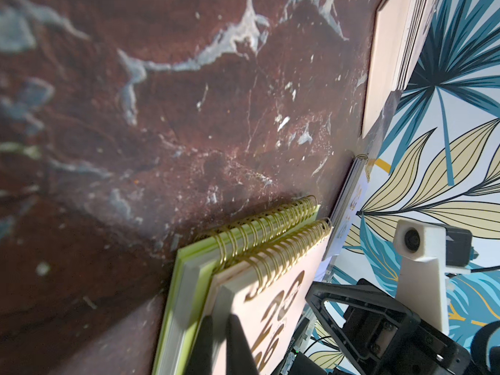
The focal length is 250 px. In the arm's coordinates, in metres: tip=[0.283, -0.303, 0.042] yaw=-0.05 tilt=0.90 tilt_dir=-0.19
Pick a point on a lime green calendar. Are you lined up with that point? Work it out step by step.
Lime green calendar: pixel (170, 320)
Going straight down, the gripper lands at: (220, 324)
Gap right in the image: about -0.010 m
Gap up in the image: about -0.004 m
Image right, in the arm's axes = (cos(yaw), sin(yaw)) = (cos(-0.05), sin(-0.05)) = (0.999, -0.050)
Image up, in the arm's axes = (-sin(yaw), cos(yaw)) = (0.050, 0.999)
Move = gap right * image right + gap up * image up = -0.010 * (0.999, -0.050) + (-0.004) * (0.050, 0.999) = (-0.010, -0.003) m
New position = tip + move = (0.283, -0.303) + (-0.010, -0.003) = (0.273, -0.306) m
Distance to move = sqrt((-0.010)^2 + (-0.003)^2) = 0.010 m
Lined up (within 0.02 m)? 0.010 < 0.02, so yes
